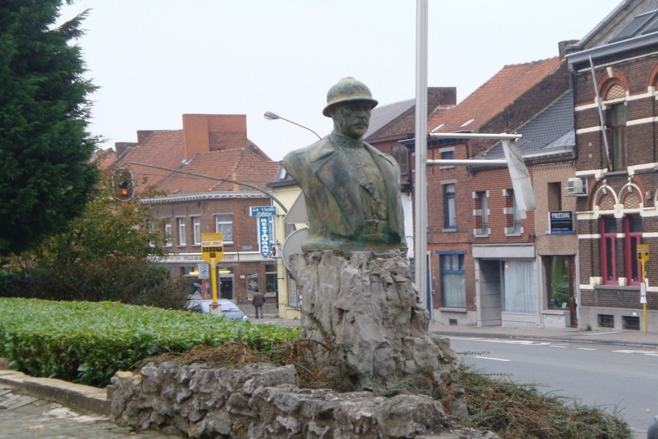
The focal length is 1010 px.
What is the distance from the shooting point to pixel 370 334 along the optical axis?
818cm

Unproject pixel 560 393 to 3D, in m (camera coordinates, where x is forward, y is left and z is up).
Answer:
(15.52, -3.54, -2.66)

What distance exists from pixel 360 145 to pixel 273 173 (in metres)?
55.2

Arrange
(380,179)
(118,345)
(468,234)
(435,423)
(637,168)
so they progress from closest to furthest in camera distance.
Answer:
1. (435,423)
2. (380,179)
3. (118,345)
4. (637,168)
5. (468,234)

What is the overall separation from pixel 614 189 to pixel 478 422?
92.5 feet

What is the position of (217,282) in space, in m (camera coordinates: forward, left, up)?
(60.41, 6.64, -3.72)

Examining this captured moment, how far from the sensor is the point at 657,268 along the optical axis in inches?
1292

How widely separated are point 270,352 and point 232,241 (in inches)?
2092

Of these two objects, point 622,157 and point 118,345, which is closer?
point 118,345

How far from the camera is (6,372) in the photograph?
12625mm

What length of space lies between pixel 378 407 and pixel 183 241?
58495 millimetres

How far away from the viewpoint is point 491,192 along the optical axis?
1607 inches

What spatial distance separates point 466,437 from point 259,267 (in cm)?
5507

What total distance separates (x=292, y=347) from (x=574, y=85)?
96.7 ft

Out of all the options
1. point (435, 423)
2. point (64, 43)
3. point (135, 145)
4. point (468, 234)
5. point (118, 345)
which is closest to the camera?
point (435, 423)

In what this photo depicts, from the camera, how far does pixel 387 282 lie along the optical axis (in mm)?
8273

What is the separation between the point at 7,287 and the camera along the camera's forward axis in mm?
23938

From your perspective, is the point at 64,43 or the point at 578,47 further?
the point at 578,47

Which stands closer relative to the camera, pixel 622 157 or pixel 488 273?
pixel 622 157

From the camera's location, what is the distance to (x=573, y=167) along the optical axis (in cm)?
3666

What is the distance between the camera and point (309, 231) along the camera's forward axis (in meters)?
8.99

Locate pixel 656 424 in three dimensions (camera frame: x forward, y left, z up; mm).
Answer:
(6066, -1959, -1224)

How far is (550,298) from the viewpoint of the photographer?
126 ft
